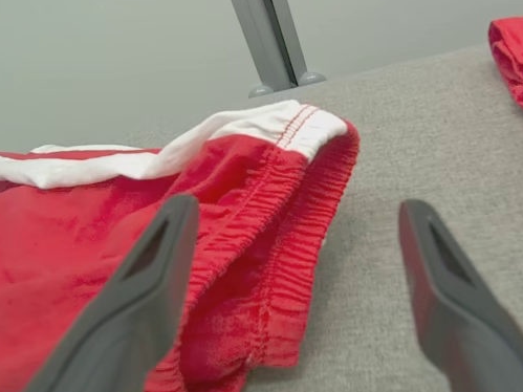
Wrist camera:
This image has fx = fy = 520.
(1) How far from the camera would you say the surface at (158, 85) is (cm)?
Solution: 69.4 centimetres
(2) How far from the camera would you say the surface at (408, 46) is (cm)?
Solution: 62.0 centimetres
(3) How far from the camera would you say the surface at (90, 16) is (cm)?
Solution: 64.7 centimetres
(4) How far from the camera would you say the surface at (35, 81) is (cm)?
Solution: 71.6 centimetres
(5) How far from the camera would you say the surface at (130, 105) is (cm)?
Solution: 71.8 centimetres
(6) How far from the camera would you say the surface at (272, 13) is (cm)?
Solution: 63.1 centimetres
